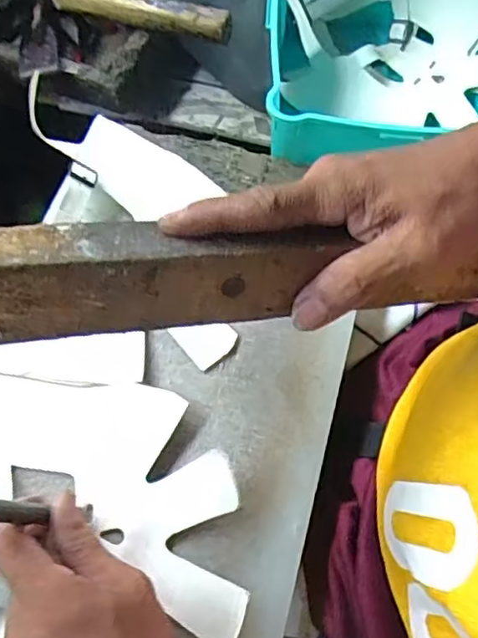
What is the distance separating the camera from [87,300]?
272 millimetres

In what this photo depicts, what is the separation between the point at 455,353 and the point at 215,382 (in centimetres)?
17.5

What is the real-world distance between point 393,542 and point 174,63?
57.8 cm

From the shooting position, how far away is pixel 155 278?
10.97 inches

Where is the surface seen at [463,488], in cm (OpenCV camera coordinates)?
(11.9, 9.0, 33.3)

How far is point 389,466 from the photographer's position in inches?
16.47

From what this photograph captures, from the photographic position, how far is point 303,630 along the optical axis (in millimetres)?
450

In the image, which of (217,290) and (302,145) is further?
(302,145)

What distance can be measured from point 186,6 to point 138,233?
1.477 feet

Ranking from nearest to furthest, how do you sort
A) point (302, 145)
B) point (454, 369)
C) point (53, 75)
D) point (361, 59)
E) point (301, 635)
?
point (454, 369) < point (301, 635) < point (302, 145) < point (53, 75) < point (361, 59)

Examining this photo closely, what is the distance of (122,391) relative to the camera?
0.464m

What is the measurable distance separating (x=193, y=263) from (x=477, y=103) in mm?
535

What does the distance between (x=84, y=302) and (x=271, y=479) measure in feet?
0.764

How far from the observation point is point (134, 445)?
448mm

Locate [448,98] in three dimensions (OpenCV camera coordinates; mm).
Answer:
(236, -248, 696)

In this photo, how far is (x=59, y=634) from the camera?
0.328 m

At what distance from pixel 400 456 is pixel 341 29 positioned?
562 millimetres

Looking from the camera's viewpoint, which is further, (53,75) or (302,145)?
(53,75)

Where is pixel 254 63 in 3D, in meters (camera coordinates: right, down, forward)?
(0.018, -0.298, 0.720)

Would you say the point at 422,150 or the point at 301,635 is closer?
the point at 422,150

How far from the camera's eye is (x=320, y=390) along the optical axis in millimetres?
476

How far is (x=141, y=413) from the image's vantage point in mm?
456

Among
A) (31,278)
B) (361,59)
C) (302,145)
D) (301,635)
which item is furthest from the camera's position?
(361,59)
